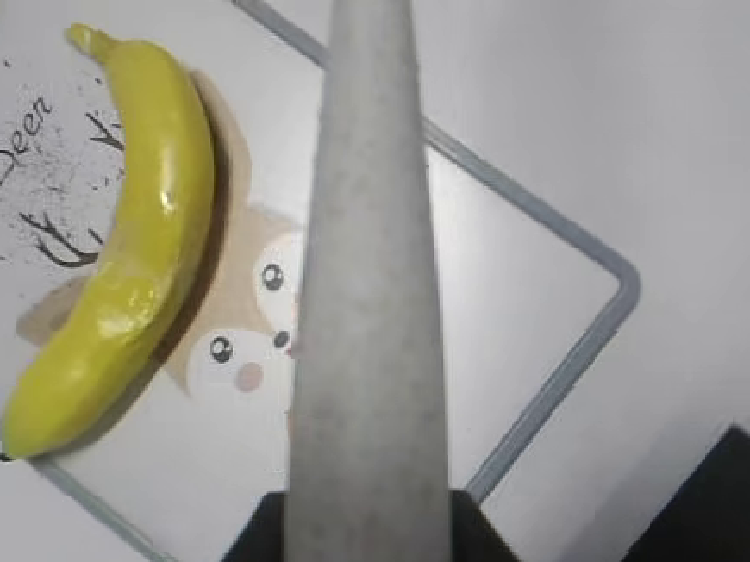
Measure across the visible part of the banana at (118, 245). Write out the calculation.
True size: about 16.0 cm
Endpoints: (88, 430), (152, 44)
Apparent size = sqrt((152 - 88)^2 + (430 - 44)^2) = 391 px
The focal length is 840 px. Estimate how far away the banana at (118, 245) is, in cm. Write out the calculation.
Depth = focal length * true size / apparent size = 840 * 16.0 / 391 = 34.4 cm
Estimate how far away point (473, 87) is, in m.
0.340
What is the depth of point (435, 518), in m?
0.082
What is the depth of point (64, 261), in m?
0.373
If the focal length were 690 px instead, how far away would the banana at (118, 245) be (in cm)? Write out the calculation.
Depth = focal length * true size / apparent size = 690 * 16.0 / 391 = 28.2 cm
